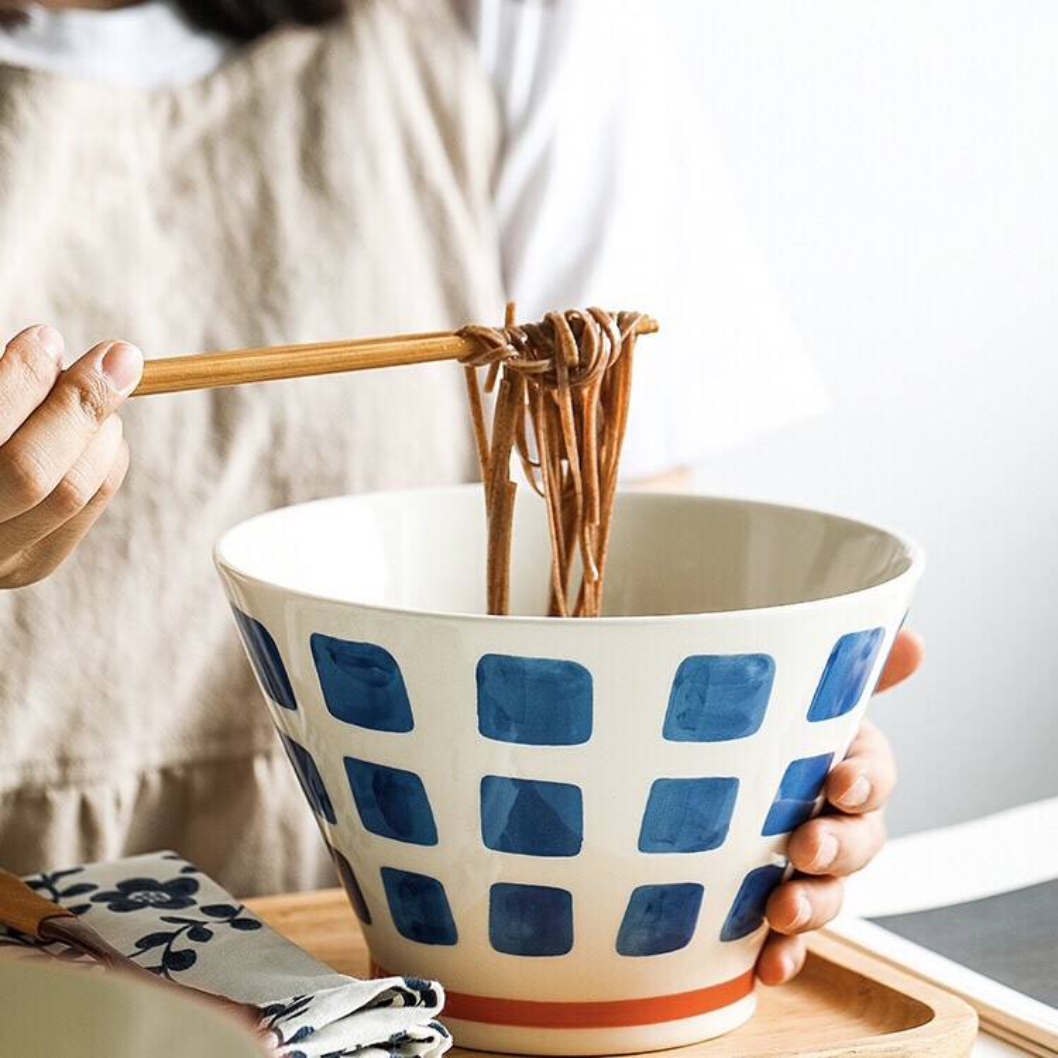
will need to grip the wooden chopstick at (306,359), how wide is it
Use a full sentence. The wooden chopstick at (306,359) measures 0.8 centimeters across.
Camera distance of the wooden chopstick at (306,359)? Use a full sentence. Measured from the camera, the wooden chopstick at (306,359) is 61.3 centimeters away.
